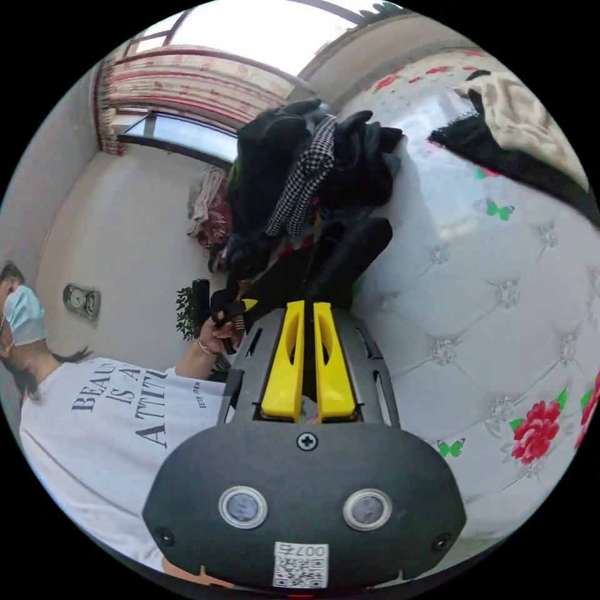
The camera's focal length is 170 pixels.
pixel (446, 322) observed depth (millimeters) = 221
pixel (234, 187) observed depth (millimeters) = 494
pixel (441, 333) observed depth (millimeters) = 224
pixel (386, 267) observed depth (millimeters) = 349
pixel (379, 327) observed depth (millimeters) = 330
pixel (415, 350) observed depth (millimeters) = 254
